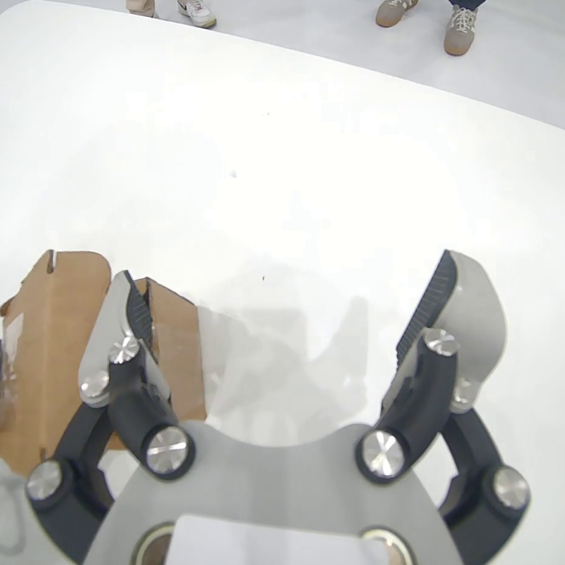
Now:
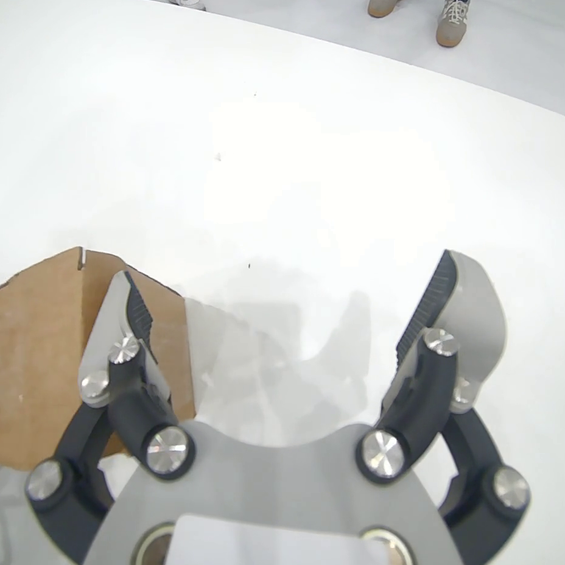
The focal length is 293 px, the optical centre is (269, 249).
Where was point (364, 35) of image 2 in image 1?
[372, 44]
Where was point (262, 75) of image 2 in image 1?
[270, 92]
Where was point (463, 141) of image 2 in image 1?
[464, 154]
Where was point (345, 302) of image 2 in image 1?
[348, 309]
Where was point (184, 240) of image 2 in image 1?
[195, 250]
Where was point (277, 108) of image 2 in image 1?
[285, 123]
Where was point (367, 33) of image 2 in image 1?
[375, 43]
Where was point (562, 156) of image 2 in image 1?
[563, 167]
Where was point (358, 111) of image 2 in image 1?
[362, 126]
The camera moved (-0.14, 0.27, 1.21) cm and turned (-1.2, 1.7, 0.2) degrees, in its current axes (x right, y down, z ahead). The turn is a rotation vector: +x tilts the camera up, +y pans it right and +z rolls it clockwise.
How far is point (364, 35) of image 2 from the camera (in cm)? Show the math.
Match in image 1: (372, 44)
Lens distortion: small
With the camera's turn undone = (372, 44) rotated by (1.2, -1.7, -0.2) degrees = (363, 36)
Disparity in x = 363 − 364 = -1 px, too small to triangulate
Depth ≈ 123.2 cm
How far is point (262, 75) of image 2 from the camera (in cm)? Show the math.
Match in image 1: (270, 92)
Lens distortion: small
With the camera's turn undone = (270, 92) rotated by (1.2, -1.7, -0.2) degrees = (261, 84)
Disparity in y = 84 − 75 = 9 px, too small to triangulate
Depth ≈ 29.6 cm
